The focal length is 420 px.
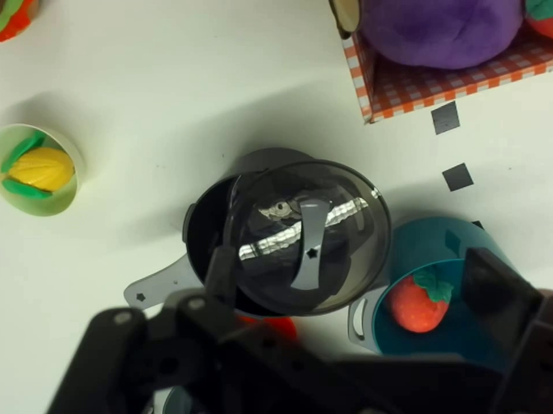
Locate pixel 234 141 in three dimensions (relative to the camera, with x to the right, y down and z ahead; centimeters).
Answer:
(-3.5, -5.4, 35.0)

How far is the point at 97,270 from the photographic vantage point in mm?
422

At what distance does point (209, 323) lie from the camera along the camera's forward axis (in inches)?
4.19

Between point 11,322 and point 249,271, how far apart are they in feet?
1.162

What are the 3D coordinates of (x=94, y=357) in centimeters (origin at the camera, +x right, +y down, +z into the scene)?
(-4.1, 3.4, 9.3)

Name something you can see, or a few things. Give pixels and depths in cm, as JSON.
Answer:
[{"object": "narrow grey handle", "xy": [312, 248], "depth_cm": 26.8}, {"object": "lid", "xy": [341, 248], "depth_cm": 27.9}, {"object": "toy strawberry", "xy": [416, 307], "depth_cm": 33.6}]

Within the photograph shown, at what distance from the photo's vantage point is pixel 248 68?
32.5 centimetres

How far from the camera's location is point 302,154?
339mm

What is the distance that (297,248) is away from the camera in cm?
27.0

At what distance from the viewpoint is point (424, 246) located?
0.312 metres

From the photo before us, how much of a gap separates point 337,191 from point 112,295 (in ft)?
0.932

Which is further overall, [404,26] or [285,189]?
[285,189]

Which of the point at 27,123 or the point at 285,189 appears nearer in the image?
the point at 285,189

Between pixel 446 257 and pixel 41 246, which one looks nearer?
pixel 446 257

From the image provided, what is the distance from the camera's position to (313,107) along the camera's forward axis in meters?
0.331

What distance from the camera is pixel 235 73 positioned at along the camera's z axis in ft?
1.076

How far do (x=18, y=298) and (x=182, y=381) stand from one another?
0.423 m

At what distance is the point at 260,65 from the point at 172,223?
16.4 centimetres
